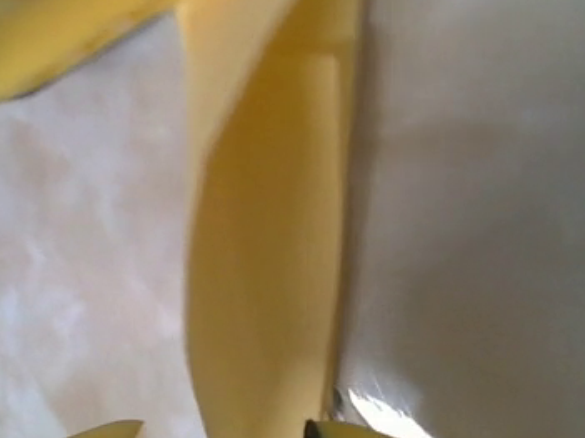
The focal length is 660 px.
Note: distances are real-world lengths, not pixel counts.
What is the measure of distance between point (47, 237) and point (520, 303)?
0.117 metres

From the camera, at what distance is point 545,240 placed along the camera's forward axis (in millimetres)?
90

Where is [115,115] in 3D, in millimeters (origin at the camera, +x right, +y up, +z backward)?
(-39, 23, -142)

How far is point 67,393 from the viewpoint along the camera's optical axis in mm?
163

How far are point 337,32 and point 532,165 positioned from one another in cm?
3.6

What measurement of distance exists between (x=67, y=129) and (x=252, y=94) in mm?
61

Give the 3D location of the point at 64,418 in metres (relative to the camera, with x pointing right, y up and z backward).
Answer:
(-0.059, -0.051, -0.164)

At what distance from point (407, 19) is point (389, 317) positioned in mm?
46

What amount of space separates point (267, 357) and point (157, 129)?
52mm

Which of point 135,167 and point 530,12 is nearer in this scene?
point 530,12

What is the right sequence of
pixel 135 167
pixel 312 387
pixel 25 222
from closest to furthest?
pixel 312 387, pixel 135 167, pixel 25 222

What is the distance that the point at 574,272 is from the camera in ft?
0.291

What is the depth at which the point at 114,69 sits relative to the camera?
141mm

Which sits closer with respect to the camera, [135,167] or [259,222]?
[259,222]

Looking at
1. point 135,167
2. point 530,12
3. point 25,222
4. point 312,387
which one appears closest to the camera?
point 530,12

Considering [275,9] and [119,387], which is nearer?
[275,9]

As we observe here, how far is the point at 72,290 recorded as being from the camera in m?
0.158

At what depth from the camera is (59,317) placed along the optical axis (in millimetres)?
162

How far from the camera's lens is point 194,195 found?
127 millimetres

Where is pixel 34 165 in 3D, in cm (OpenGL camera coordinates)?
(-6.7, 1.4, -16.4)

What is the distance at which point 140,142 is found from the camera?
13.8 cm

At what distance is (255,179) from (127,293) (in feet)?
0.157

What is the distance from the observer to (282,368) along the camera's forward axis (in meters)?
0.117
